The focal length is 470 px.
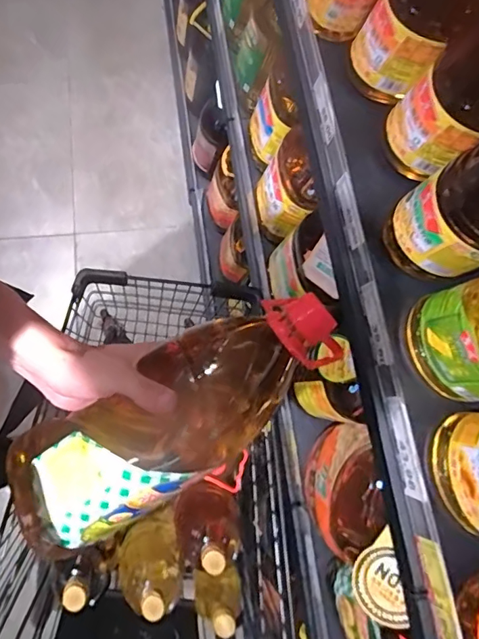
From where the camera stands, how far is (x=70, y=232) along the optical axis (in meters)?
1.377

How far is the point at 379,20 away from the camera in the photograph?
535 millimetres

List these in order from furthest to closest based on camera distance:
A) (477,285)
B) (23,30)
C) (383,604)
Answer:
(23,30) > (383,604) > (477,285)

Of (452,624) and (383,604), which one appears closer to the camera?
(452,624)

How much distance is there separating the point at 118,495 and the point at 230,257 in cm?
86.4

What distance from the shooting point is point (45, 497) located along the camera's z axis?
1.204 ft

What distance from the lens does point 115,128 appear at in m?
1.439

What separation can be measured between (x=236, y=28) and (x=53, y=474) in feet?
3.261

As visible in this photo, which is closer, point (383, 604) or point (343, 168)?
point (343, 168)

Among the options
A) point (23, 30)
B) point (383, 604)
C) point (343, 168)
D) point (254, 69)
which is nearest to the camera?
point (343, 168)

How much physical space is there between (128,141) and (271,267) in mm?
838

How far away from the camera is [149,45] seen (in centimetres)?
150.1

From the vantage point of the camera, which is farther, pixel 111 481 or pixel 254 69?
pixel 254 69

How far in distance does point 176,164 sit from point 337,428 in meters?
0.972

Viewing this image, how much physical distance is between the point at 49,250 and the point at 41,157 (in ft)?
1.075

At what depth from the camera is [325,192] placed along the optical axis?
0.622 metres

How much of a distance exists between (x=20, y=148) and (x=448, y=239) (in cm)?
136.4

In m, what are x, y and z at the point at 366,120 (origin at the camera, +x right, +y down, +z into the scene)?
(0.160, -0.267, 0.617)

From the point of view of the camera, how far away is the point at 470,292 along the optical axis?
0.495 meters

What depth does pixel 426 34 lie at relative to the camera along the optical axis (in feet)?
1.675

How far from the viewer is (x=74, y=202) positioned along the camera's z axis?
4.582 feet

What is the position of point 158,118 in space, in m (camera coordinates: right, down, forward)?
(-0.278, -0.688, 1.462)

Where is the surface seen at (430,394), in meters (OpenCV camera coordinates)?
(0.200, 0.072, 0.586)
